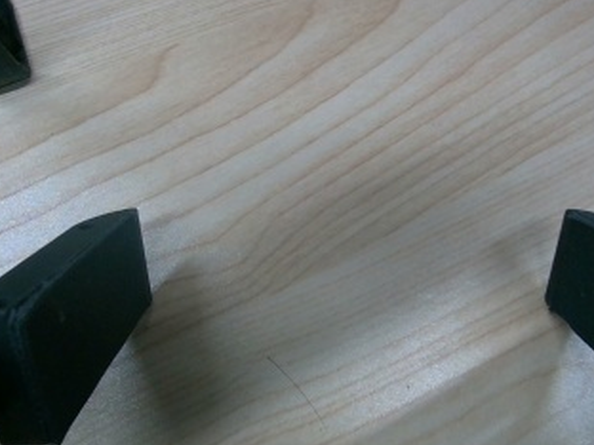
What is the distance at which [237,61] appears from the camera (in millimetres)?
135

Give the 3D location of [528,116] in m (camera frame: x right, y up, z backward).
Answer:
(0.071, 0.032, -0.123)

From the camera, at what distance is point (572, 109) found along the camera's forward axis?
0.124 meters

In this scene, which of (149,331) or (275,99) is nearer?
(149,331)

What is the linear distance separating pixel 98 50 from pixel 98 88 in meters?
0.017

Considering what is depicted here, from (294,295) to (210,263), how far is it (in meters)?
0.023

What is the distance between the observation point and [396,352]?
9.6 cm

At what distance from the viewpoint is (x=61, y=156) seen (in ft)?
0.400

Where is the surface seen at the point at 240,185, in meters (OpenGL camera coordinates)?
(-0.015, 0.010, -0.116)

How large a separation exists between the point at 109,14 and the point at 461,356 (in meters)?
0.156

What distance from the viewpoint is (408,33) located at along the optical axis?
5.46 inches

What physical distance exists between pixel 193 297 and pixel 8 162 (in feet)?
0.230

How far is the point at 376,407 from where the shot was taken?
0.092 m

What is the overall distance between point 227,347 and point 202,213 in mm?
36

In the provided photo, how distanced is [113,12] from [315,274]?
11.8 cm

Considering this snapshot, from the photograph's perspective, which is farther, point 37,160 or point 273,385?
point 37,160

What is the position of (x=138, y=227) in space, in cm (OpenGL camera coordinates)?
(-3.2, -0.1, -8.5)

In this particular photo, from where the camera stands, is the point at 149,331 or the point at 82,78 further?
the point at 82,78

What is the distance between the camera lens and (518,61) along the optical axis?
133mm

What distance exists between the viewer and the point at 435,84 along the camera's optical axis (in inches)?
5.09

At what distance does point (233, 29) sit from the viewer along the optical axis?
141mm
